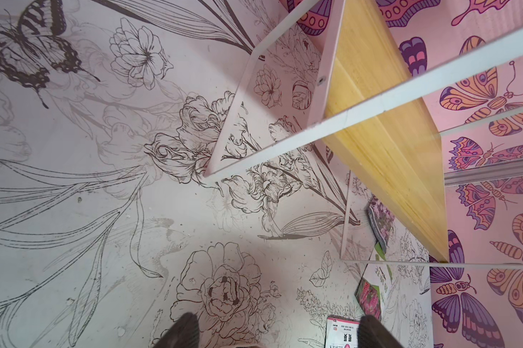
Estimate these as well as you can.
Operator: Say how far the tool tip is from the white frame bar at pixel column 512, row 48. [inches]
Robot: 5.4 in
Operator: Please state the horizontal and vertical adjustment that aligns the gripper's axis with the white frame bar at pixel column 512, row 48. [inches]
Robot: right 3.6 in and up 3.6 in
